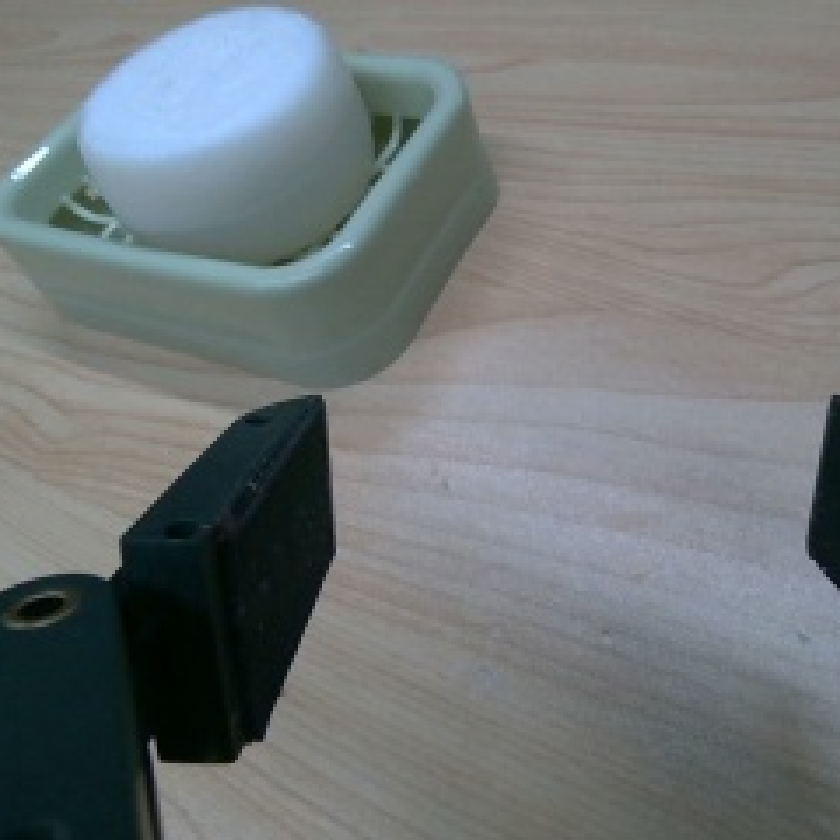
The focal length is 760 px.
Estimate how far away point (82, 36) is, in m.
0.33
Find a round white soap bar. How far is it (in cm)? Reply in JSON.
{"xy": [225, 124], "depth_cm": 16.3}
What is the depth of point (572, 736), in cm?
12.8
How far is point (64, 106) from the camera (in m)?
0.29
